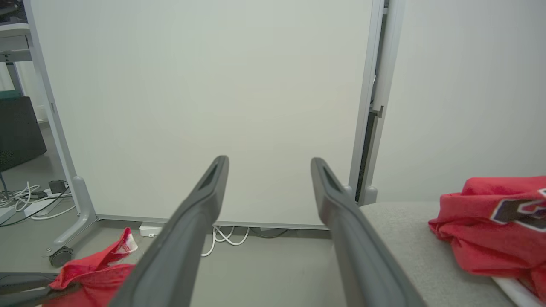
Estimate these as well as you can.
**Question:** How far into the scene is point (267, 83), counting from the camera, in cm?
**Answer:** Depth: 59.7 cm.

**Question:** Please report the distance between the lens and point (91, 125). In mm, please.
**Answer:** It's about 676 mm away.

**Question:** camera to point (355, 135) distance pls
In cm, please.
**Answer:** It's about 63.4 cm away.

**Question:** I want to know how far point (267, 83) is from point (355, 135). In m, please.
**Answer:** Around 0.307 m.

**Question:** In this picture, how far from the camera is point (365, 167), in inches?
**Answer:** Close to 26.6 in.

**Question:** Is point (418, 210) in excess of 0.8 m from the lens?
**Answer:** No.

